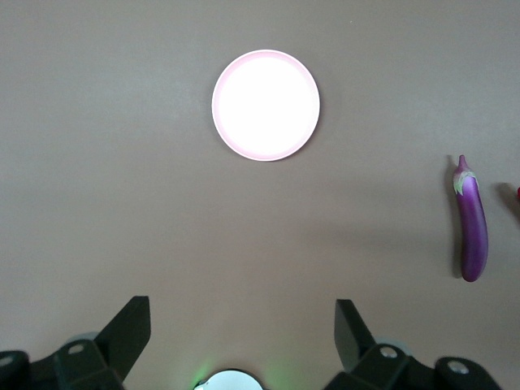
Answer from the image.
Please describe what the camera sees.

The camera looks at a plain greyish surface with a round, pink-rimmed white object and a purple eggplant resting on it. Dark gripper fingers reach in from the bottom corners, and a bright rounded shape is partly visible between them. A small bit of something reddish shows at the right edge.

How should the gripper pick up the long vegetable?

Close the fingers gently across the middle of its body so the skin isn't bruised.

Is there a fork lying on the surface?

No, there is no fork in view.

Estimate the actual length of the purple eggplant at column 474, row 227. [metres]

0.235m

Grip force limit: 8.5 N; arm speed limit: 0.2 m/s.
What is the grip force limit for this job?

8.5 N

